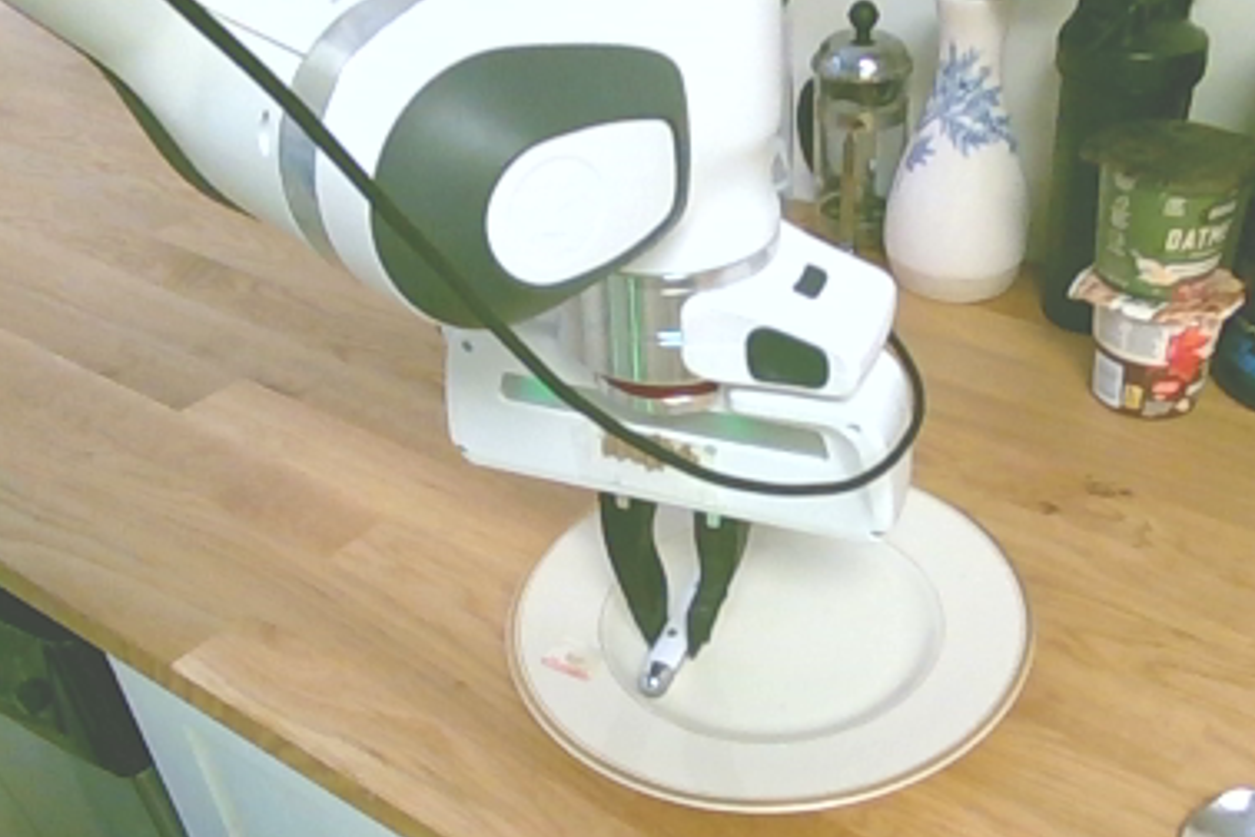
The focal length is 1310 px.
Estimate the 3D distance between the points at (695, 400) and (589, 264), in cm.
13.2
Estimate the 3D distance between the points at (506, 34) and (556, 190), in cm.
4.3
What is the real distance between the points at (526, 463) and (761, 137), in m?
0.187
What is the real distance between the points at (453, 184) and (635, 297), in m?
0.116
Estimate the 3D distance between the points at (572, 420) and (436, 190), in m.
0.192
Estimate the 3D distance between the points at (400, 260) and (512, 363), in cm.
16.2
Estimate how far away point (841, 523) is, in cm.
53.8
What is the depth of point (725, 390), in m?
0.513
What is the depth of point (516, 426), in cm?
55.7
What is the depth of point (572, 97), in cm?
36.7
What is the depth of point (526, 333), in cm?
52.6
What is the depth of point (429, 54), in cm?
35.9
